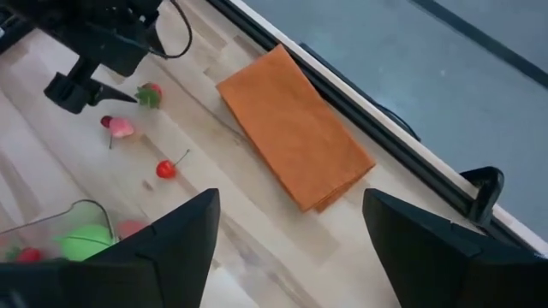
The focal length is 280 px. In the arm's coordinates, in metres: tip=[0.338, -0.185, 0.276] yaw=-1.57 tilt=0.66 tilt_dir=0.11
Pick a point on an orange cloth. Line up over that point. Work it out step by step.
Orange cloth: at (318, 162)
Going straight down, the gripper lands at: (299, 227)
Offset right in the image ≈ 0.028 m
Offset up in the image ≈ 0.088 m
Image right, in the arm's axes = (cos(yaw), sin(yaw)) = (cos(-1.57), sin(-1.57)) = (0.001, -1.000)
Image up, in the arm's axes = (-sin(yaw), cos(yaw)) = (1.000, 0.001)
Move = offset right × image right + offset up × image up = 0.028 × (0.001, -1.000) + 0.088 × (1.000, 0.001) = (0.088, -0.028) m
Target = tip + move = (0.338, -0.185) + (0.088, -0.028) = (0.426, -0.213) m
Length of the move = √(0.088² + (-0.028)²) = 0.092 m
Lined up to begin with (within 0.02 m)? 0.092 ≥ 0.02, so no
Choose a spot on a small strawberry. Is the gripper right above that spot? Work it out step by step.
Small strawberry: at (149, 92)
Going straight down, the gripper lands at: (299, 227)
Offset right in the image ≈ -0.219 m
Offset up in the image ≈ 0.191 m
Image right, in the arm's axes = (cos(yaw), sin(yaw)) = (cos(-1.57), sin(-1.57)) = (0.001, -1.000)
Image up, in the arm's axes = (-sin(yaw), cos(yaw)) = (1.000, 0.001)
Move = offset right × image right + offset up × image up = -0.219 × (0.001, -1.000) + 0.191 × (1.000, 0.001) = (0.191, 0.219) m
Target = tip + move = (0.338, -0.185) + (0.191, 0.219) = (0.529, 0.034) m
Length of the move = √(0.191² + 0.219²) = 0.291 m
Lined up (within 0.02 m)? 0.291 ≥ 0.02, so no
